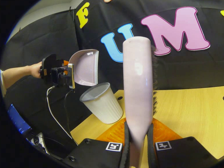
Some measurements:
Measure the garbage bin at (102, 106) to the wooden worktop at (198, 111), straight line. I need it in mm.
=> 498mm
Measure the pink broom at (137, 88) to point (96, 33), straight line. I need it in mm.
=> 903mm
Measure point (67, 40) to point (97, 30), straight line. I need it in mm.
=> 489mm
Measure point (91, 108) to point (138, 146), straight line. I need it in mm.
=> 425mm
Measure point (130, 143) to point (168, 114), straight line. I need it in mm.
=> 382mm
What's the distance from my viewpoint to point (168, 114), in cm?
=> 38.0cm
